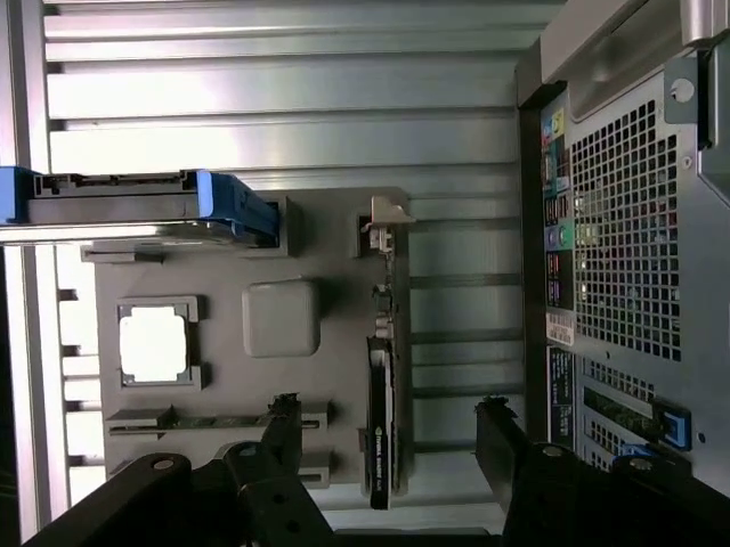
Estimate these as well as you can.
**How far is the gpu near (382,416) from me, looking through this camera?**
24.0 cm.

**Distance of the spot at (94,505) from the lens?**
8.2 cm.

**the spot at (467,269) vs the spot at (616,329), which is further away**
The spot at (467,269).

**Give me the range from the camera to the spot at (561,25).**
23.6 cm.

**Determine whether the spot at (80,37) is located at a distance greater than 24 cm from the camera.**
Yep.

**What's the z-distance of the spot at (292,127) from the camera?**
31.5 cm.

